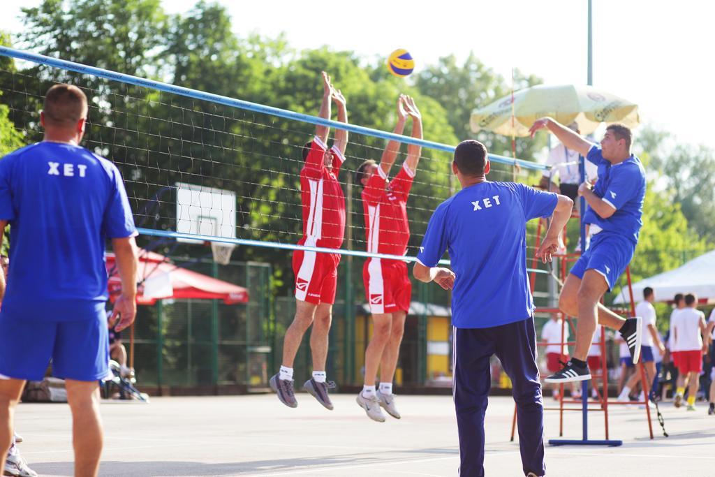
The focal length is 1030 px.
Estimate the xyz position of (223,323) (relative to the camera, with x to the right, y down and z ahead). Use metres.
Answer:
(-3.52, 2.24, 27.02)

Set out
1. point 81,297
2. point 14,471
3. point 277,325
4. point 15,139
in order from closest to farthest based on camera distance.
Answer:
point 81,297
point 14,471
point 15,139
point 277,325

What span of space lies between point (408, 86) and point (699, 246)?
2001cm

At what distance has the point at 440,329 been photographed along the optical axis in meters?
30.0

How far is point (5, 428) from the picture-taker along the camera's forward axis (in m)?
4.80

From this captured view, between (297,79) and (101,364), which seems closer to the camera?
(101,364)

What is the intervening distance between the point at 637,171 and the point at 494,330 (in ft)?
9.44

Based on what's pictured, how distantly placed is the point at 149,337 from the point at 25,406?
6269 millimetres

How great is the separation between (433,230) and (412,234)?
25.4 metres

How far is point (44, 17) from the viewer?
1252 inches

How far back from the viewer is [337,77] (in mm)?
40625

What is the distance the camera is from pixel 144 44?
36.4m

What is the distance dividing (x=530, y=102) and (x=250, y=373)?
16.1 meters

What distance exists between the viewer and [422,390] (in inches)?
1119

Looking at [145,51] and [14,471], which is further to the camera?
[145,51]

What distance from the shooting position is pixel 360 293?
34188mm

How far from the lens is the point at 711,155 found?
252 ft

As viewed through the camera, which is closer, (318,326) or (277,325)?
(318,326)

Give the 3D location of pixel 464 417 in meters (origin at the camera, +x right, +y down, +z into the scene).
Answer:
(0.64, 1.08, 6.17)

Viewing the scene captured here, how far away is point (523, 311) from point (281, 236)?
27.2 metres

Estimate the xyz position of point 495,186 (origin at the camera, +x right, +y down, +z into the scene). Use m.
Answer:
(0.85, -0.32, 6.36)

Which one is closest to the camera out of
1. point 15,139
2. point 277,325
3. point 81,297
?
point 81,297

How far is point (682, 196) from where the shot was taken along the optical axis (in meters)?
77.1
